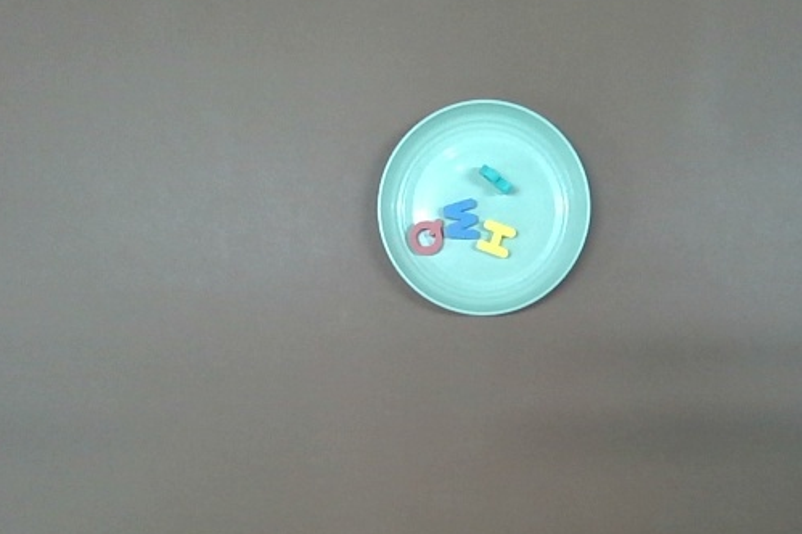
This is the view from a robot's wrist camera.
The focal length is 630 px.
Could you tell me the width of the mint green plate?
about 19.9 cm
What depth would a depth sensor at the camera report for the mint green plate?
about 60.2 cm
